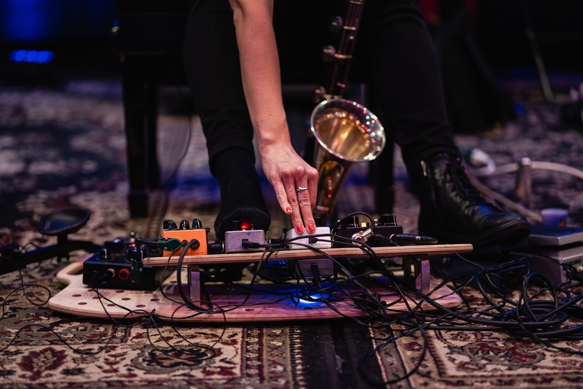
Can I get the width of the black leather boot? 0.4 ft
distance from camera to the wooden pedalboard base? 5.4 ft
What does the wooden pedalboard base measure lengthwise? 2.0 ft
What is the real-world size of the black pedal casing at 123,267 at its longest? 0.5 ft
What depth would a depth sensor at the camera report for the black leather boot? 5.6 ft
